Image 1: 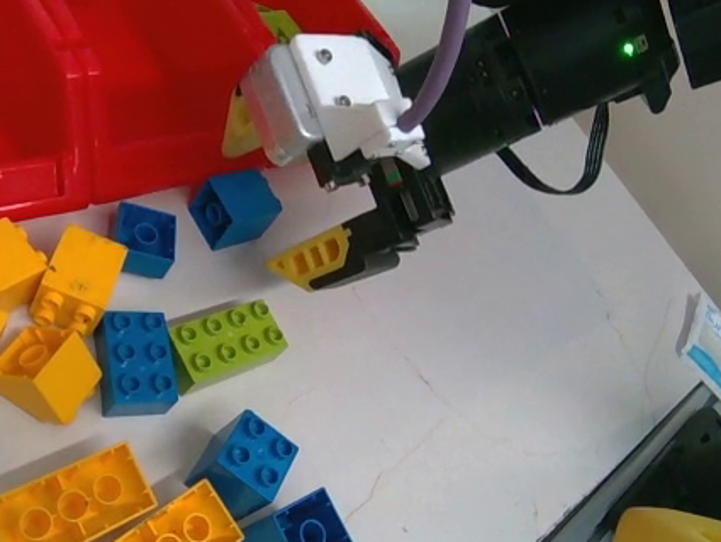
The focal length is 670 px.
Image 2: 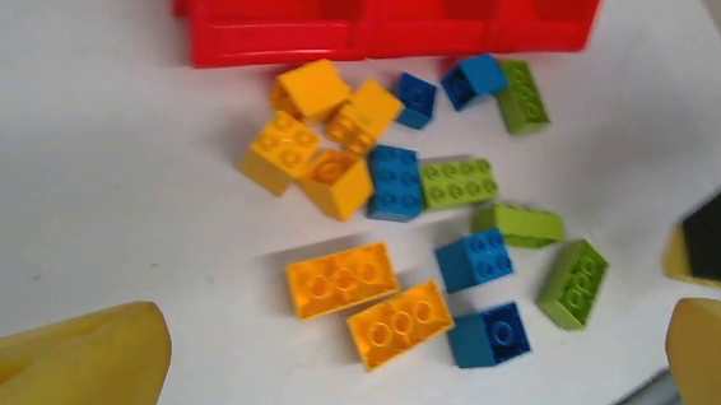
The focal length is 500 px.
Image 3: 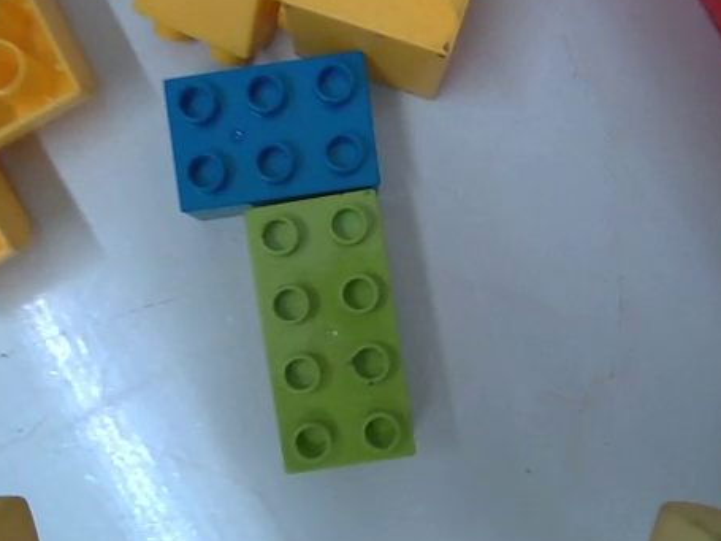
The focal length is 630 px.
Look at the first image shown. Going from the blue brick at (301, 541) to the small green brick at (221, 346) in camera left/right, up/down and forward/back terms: 1.5 inches left, 3.2 inches up and 2.0 inches forward.
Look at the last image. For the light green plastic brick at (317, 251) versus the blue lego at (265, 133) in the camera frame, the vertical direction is down.
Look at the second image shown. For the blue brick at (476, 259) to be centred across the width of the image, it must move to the left.
